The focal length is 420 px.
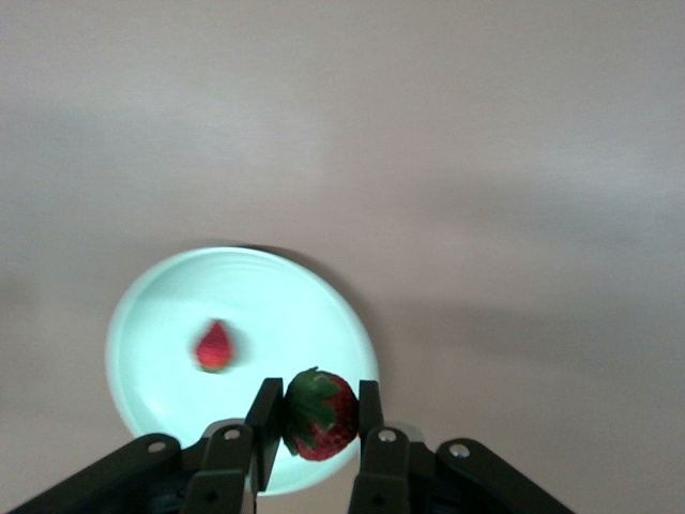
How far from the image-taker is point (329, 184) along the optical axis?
0.962ft

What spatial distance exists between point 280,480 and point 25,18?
0.383 metres

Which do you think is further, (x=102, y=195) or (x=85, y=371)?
(x=85, y=371)

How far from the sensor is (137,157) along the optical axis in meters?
0.301

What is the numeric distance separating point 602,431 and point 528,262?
5.79 inches

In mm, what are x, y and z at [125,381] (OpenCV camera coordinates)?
(-171, 93, 320)

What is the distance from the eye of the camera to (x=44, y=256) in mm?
325

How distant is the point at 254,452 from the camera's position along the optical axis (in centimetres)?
11.3

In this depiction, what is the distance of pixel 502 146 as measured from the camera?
277 millimetres

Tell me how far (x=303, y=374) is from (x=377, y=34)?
0.225 meters

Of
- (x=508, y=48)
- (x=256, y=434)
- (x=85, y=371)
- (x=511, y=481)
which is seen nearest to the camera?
(x=511, y=481)

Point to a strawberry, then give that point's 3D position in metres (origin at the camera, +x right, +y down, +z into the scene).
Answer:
(322, 416), at (-0.008, 0.053, 0.141)

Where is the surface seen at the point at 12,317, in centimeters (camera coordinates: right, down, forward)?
(-27.5, 4.6, 33.9)

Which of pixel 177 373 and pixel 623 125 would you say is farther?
pixel 177 373

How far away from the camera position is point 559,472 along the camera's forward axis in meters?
0.325

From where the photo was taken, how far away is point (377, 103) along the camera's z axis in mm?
279

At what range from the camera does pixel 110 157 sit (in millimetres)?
303

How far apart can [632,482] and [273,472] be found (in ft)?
0.923
